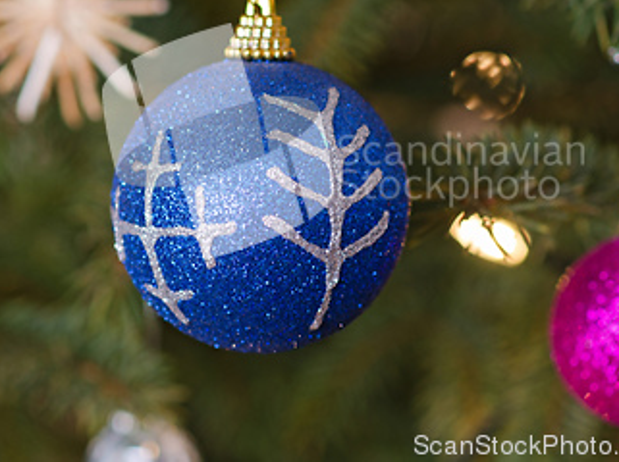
Tell me how wide the blue ornament ball @ (259, 206) is.
Answer:
5.4 centimeters
From this vantage point, how far off is the gold hanging loop?
Answer:
25.1 centimeters
For this image, determine the depth of the blue ornament ball @ (259, 206).
Answer:
23.3 centimeters
